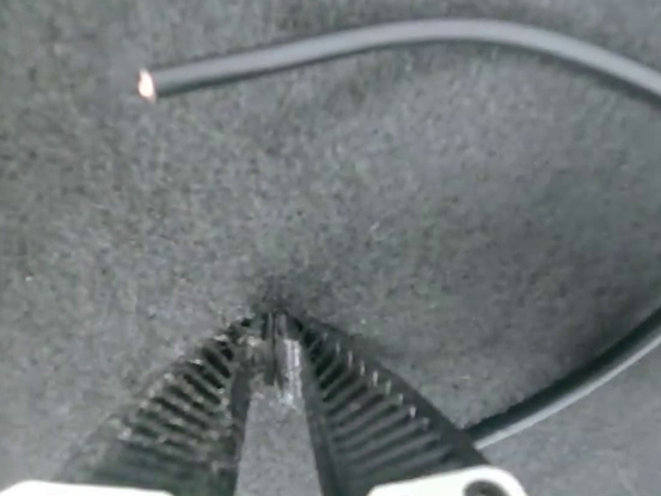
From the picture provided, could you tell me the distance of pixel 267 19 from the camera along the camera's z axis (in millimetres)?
84

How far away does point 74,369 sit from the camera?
0.391ft

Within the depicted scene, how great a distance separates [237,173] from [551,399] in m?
0.082

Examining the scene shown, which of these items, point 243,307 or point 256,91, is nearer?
point 256,91

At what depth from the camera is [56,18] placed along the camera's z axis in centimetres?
8.4

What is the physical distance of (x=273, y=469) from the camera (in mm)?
134

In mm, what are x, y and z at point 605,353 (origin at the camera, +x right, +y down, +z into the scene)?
(57, 22, 115)

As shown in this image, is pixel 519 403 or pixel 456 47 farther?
pixel 519 403

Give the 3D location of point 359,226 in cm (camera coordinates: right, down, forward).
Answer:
(0.5, -0.4, 10.1)

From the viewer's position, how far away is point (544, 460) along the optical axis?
131 millimetres

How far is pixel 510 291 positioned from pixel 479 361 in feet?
0.060

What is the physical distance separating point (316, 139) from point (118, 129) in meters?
0.034

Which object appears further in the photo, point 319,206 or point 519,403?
point 519,403

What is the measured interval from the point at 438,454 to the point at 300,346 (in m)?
0.035

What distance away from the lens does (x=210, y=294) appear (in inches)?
4.29

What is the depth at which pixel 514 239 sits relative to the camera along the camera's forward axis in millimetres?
103

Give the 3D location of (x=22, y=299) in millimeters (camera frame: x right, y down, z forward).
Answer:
(-63, 11, 110)

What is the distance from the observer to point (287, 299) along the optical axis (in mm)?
109

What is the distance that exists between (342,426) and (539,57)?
0.067 m

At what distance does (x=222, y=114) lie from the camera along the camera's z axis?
91 millimetres

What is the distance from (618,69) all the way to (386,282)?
0.053m
